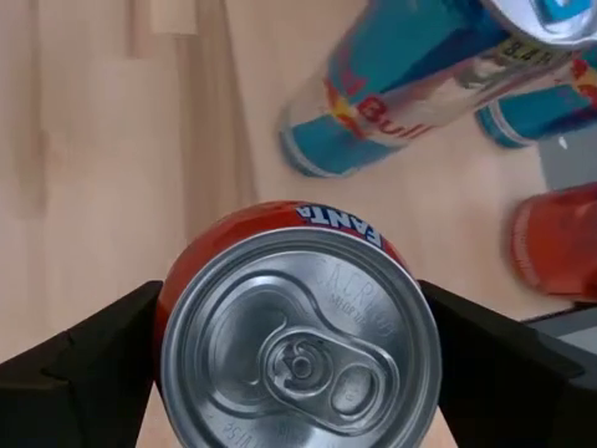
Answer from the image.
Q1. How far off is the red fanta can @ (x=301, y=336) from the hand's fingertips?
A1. 2.8 centimetres

